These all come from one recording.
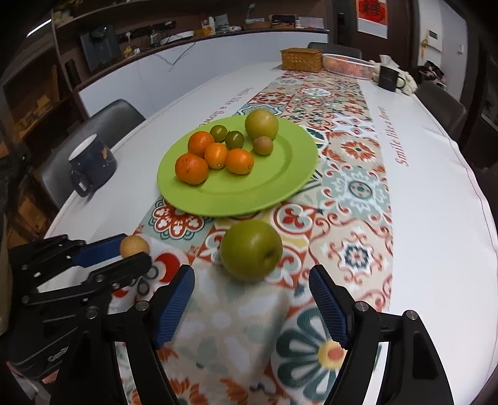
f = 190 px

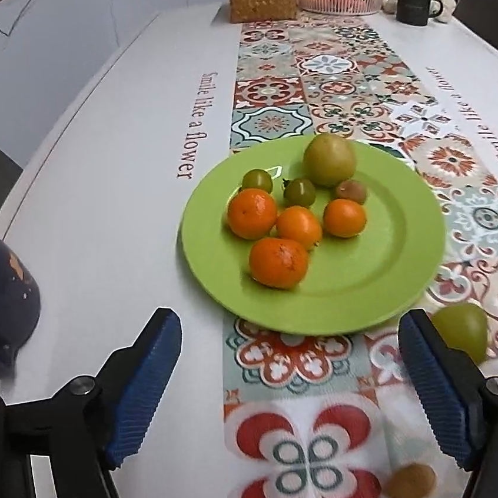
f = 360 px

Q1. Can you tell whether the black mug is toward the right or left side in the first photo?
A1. left

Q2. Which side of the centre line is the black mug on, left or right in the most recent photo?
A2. right

